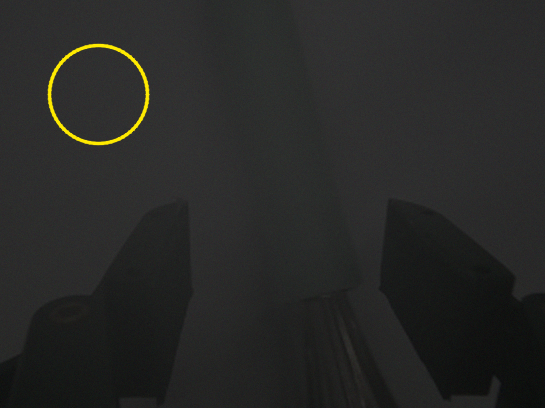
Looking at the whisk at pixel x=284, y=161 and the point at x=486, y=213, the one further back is the point at x=486, y=213.
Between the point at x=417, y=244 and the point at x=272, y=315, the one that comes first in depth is the point at x=417, y=244.
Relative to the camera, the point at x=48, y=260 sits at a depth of 12.3 cm.
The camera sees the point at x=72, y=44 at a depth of 13.4 cm.
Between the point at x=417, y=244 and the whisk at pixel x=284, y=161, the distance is 3.3 cm.
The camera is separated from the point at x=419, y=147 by 13.9 cm.
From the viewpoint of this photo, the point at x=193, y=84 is 13.6 cm away.
